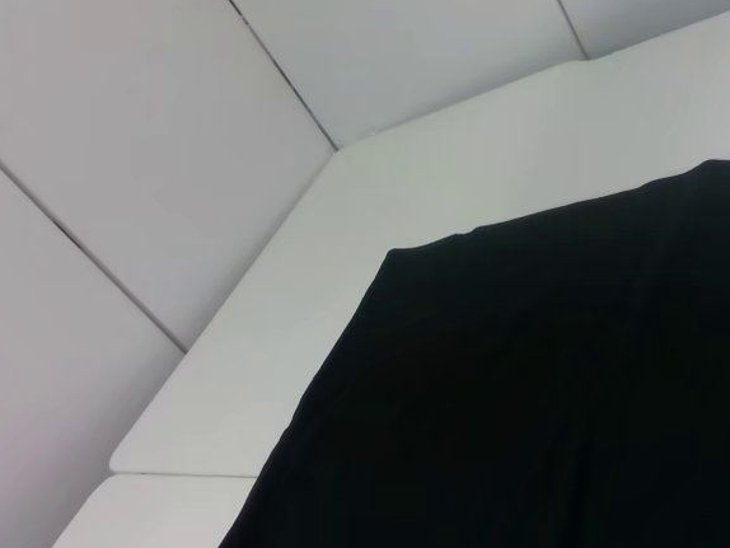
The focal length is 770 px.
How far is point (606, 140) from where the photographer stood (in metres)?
0.724

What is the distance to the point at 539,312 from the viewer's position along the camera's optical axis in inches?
22.99

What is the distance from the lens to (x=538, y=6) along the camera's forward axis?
89.6 centimetres

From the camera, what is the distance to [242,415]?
736 millimetres

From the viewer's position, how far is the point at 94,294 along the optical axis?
2.869 feet

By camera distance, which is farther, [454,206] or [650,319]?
[454,206]

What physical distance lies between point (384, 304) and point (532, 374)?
22.1 centimetres

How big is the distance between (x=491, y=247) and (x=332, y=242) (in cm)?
26.9

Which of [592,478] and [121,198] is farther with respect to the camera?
[121,198]

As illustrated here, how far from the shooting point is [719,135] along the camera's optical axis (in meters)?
0.626

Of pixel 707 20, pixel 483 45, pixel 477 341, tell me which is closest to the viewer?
pixel 477 341

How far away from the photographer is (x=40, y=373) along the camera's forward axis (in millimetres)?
822

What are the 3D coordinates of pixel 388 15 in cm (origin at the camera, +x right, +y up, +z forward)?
(2.9, 32.1, 96.3)

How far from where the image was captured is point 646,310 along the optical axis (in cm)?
51.8

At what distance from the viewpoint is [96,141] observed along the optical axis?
0.884 m

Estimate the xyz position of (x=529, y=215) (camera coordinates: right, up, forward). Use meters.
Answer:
(0.150, 0.053, 0.700)

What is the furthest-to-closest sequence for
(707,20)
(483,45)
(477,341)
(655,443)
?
(483,45)
(707,20)
(477,341)
(655,443)

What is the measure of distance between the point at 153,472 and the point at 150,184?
35.1cm

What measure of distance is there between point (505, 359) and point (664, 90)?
0.339m

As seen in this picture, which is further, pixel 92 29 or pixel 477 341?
pixel 92 29

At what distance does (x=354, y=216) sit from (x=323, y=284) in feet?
0.409

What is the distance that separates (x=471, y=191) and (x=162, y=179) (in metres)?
0.384

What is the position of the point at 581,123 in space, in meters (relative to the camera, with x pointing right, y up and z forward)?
(0.219, 0.152, 0.777)
